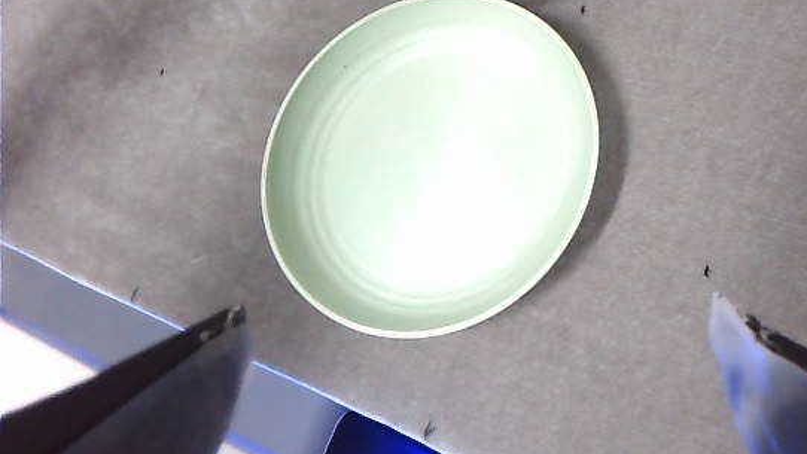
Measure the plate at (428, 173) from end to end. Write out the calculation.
True span ≈ 19.7 cm
Edges: (301, 293), (559, 36)
Span in pixels = √((559 - 301)² + (293 - 36)²) = 364 px
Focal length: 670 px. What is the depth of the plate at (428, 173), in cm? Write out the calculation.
Distance from the camera = focal length · true span / span in pixels = 670 · 19.7 / 364 = 36.3 cm
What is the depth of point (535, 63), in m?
0.376
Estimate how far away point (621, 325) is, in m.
0.333
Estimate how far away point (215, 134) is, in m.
0.443
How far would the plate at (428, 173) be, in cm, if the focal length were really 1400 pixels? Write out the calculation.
Distance from the camera = focal length · true span / span in pixels = 1400 · 19.7 / 364 = 75.8 cm
